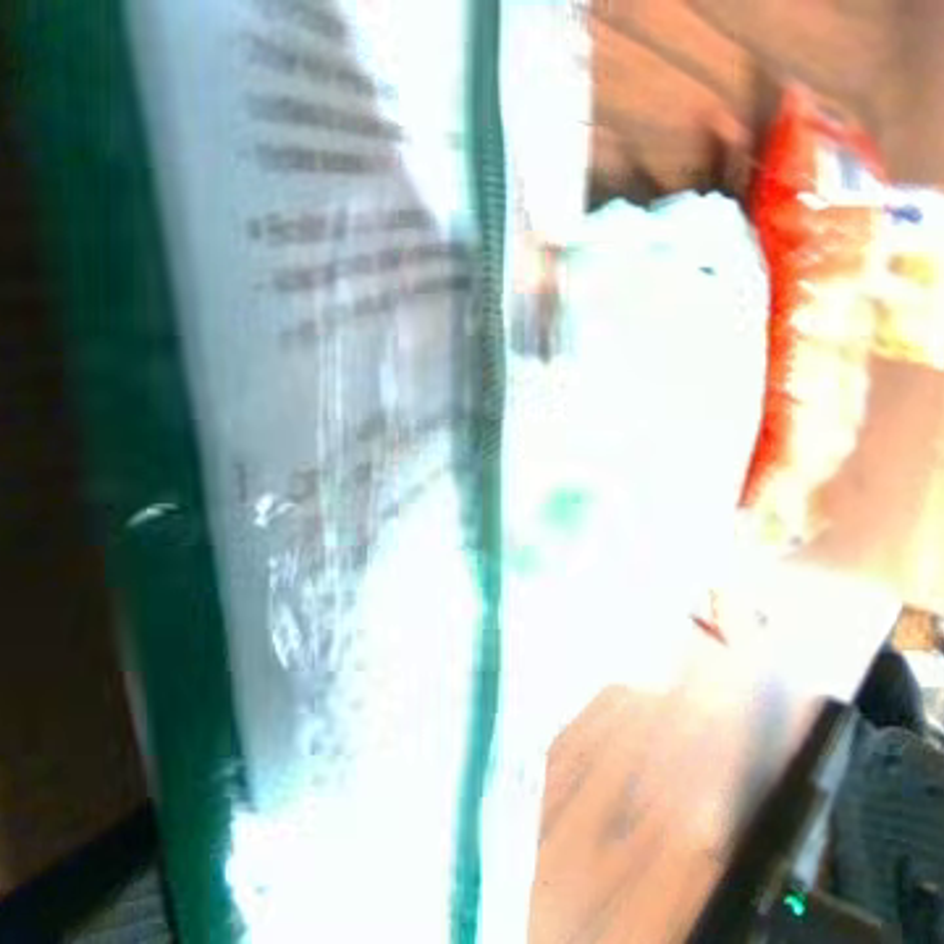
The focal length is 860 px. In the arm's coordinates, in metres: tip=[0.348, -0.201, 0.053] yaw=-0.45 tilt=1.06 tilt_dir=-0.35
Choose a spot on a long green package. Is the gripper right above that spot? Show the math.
Long green package: at (279, 174)
Spot straight below the gripper: (256, 651)
Error right in the image ≈ 0.019 m
Error up in the image ≈ 0.061 m
Image right, in the arm's axes = (cos(yaw), sin(yaw)) = (cos(-0.45), sin(-0.45)) = (0.900, -0.435)
Image up, in the arm's axes = (-sin(yaw), cos(yaw)) = (0.435, 0.900)
Move = error right · image right + error up · image up = 0.019 · (0.900, -0.435) + 0.061 · (0.435, 0.900) = (0.044, 0.047) m
Target = tip + move = (0.348, -0.201) + (0.044, 0.047) = (0.392, -0.154) m
Distance to move = √(0.044² + 0.047²) = 0.064 m
Lined up (within 0.02 m)? 0.064 ≥ 0.02, so no
